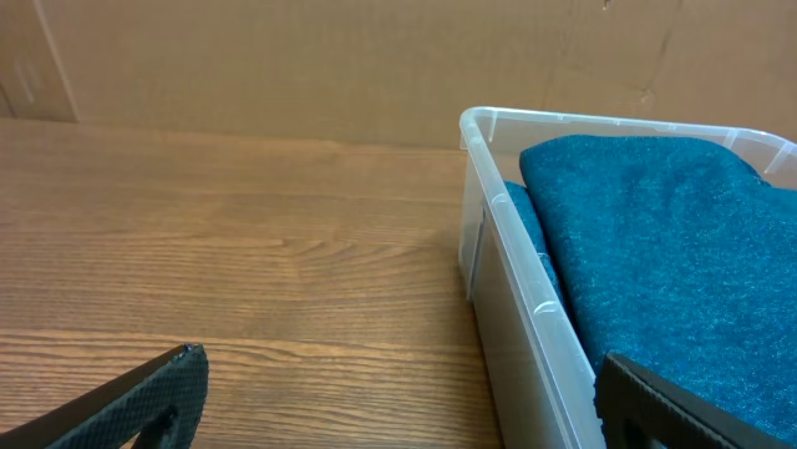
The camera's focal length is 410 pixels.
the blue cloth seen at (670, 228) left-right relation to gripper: Right.
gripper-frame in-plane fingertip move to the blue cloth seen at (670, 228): Right by 5.7 inches; down by 0.9 inches.
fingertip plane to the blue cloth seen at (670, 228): 4.8 inches.
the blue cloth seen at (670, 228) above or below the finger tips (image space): Above.
